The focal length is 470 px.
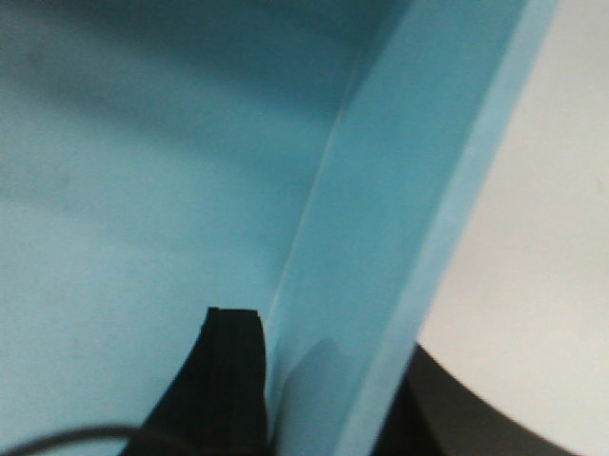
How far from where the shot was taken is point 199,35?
0.149m

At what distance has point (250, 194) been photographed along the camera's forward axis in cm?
15.9

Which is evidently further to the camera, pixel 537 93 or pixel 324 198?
pixel 537 93

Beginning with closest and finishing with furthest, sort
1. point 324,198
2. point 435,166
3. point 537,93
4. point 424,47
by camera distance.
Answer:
point 435,166, point 424,47, point 324,198, point 537,93

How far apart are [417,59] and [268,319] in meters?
0.100

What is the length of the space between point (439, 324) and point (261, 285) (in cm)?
12.1

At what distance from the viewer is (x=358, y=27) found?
0.147 m

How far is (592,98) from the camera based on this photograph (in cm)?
22.0

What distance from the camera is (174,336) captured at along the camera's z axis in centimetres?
16.1

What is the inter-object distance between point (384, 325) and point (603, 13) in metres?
0.231

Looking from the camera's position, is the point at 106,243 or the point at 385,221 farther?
the point at 106,243

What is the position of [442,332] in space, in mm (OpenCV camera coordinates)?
(76, 66, 259)

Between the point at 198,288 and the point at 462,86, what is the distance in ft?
0.390

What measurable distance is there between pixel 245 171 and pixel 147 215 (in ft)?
0.115

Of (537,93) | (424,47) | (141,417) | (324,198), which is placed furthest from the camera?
(537,93)

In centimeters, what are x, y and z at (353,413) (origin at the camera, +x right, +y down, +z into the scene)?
(0.7, 2.7, 6.4)

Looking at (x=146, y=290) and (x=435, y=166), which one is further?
(x=146, y=290)

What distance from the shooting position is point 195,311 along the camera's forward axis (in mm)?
161

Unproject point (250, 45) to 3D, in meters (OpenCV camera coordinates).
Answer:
(-0.017, -0.054, 0.151)

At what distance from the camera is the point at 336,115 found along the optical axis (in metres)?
0.158

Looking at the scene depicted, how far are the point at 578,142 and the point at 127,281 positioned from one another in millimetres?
203

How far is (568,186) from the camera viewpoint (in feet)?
0.719

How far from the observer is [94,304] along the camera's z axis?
0.515ft
